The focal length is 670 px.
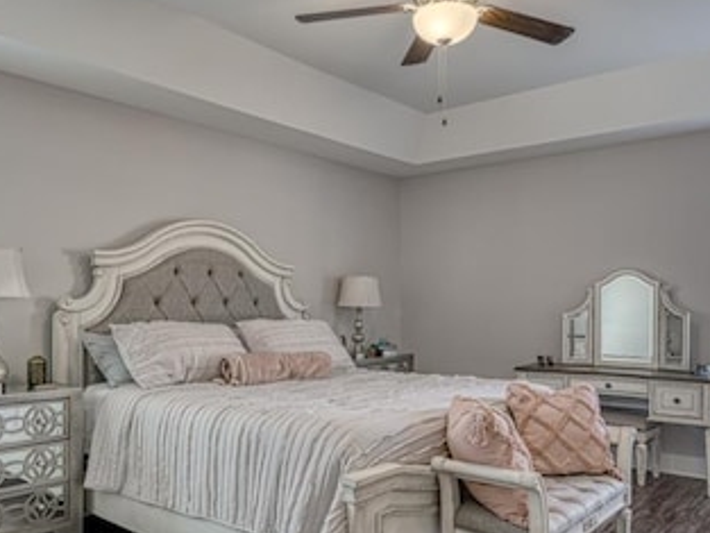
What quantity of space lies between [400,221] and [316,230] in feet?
4.04

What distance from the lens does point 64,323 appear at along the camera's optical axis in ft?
12.4

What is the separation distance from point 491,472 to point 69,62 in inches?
112

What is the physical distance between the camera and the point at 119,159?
4.21 meters

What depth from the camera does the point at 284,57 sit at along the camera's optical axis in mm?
4538

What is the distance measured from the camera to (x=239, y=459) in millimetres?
2674

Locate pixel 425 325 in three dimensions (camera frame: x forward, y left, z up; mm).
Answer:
(6391, -656, -573)

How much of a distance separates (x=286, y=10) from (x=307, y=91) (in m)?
1.00

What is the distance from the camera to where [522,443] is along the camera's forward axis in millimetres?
2844

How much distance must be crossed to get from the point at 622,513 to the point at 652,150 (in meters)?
3.08

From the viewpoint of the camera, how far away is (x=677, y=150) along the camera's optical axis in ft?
16.8

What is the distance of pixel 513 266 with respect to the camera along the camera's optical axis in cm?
585

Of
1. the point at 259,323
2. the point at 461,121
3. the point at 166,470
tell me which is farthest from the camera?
the point at 461,121

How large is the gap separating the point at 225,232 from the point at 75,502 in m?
2.08

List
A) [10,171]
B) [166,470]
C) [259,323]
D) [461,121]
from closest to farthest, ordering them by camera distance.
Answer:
[166,470]
[10,171]
[259,323]
[461,121]

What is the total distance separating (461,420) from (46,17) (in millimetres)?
2724

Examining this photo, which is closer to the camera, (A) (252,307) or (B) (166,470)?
(B) (166,470)

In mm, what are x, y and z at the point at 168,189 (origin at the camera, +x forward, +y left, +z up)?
(4490, 1250, 506)

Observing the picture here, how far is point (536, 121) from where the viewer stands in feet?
17.1

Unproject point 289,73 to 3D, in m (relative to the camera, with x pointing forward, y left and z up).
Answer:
(4.60, 0.45, 1.28)

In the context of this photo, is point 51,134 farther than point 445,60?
No

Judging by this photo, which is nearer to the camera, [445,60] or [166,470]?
[166,470]

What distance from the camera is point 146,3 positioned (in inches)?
146
